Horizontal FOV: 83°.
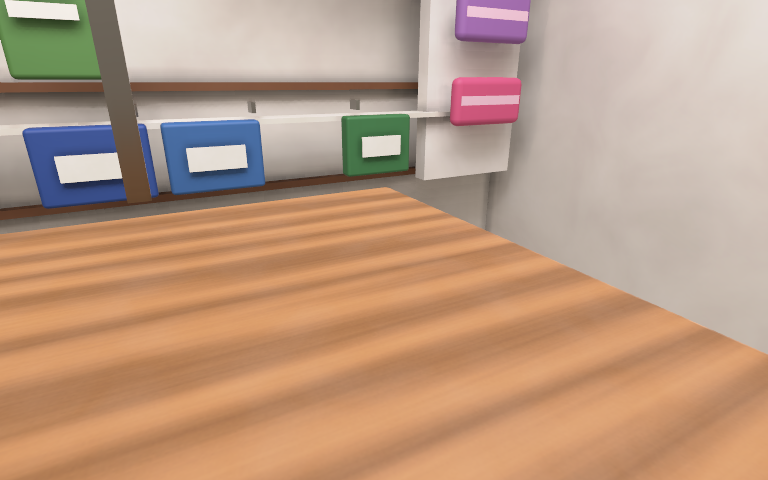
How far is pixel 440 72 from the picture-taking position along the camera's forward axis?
150.2cm

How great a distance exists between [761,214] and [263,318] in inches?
54.09

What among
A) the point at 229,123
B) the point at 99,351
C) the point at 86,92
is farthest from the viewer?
the point at 86,92

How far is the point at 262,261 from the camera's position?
34.2 centimetres

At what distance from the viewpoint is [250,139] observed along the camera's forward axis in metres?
1.154

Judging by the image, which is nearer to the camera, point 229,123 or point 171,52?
point 229,123

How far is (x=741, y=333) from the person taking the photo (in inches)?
47.78

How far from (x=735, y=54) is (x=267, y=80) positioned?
4.385 feet

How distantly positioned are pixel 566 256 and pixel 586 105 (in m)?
0.570

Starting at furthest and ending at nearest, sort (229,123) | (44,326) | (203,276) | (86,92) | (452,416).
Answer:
(86,92) → (229,123) → (203,276) → (44,326) → (452,416)

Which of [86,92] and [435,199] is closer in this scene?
[86,92]

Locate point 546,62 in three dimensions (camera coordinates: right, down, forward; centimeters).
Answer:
(61.7, -67.4, 164.2)

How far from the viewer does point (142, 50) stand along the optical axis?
4.093 feet

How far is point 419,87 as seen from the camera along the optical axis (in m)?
1.538

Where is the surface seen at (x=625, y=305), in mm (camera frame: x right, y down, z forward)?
(155, 42, 277)

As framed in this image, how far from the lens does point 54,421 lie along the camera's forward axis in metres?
0.182

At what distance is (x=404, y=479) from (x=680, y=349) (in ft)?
0.565

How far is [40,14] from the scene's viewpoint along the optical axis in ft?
2.944

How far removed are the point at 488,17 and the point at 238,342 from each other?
1.464 m

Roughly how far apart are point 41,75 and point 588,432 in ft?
3.976

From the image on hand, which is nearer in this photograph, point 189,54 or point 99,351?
point 99,351

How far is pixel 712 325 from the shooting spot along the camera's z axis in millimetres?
1277

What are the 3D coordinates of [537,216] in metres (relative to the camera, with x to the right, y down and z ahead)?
(0.641, -0.098, 1.805)
